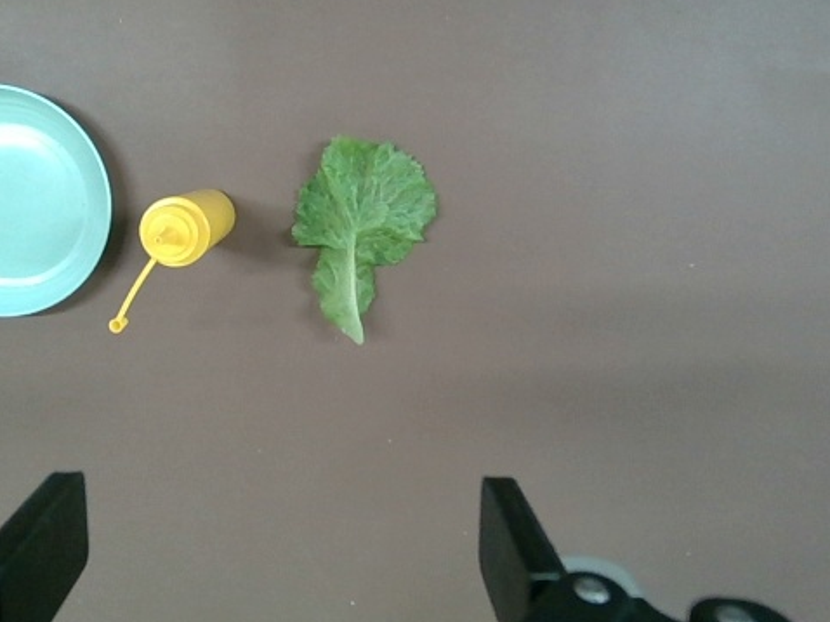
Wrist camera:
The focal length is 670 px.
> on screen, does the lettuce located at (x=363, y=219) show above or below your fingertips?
In the 2D image, the lettuce located at (x=363, y=219) is above the fingertips.
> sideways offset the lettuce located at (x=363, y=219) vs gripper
Just about 40 millimeters right.
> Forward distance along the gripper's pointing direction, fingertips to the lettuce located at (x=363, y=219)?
Approximately 417 millimeters.
